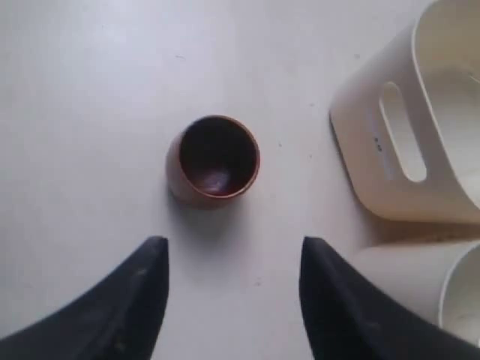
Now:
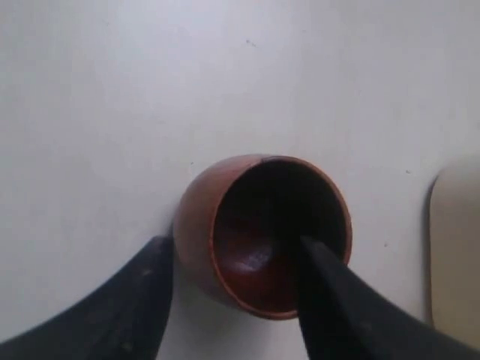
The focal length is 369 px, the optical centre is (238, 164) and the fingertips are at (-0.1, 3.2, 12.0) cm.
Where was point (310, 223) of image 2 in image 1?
[240, 151]
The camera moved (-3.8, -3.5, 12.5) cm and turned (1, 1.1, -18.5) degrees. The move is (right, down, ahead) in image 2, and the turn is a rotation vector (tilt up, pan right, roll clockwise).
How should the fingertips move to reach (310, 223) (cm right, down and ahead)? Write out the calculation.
Same point in image 1: (240, 151)
Lens distortion: small
With the camera's turn undone = (240, 151) rotated by (-1, -1.1, 18.5) degrees = (236, 158)
Parallax in x = 236 - 310 = -74 px
Pixels from centre = 236 - 238 = -2 px
Depth = (focal length * move right - pixels from centre * move ahead) / parallax = (369 * (-3.8) - (-2) * 12.5) / (-74) = (-1402.2 - (-25)) / (-74) = -1377.2 / (-74) = 18.6 cm
Right of the camera = (x - centre x) * depth / focal length = (310 - 238) * 18.6 / 369 = 3.6 cm
Down from the camera = (y - centre y) * depth / focal length = (223 - 164) * 18.6 / 369 = 3.0 cm
From the fingertips = (right, down, depth) - fingertips = (3.6, 3.0, 18.6) - (-0.1, 3.2, 12.0) = (3.7, -0.2, 6.6) cm
Would the fingertips close on that exact spot? no
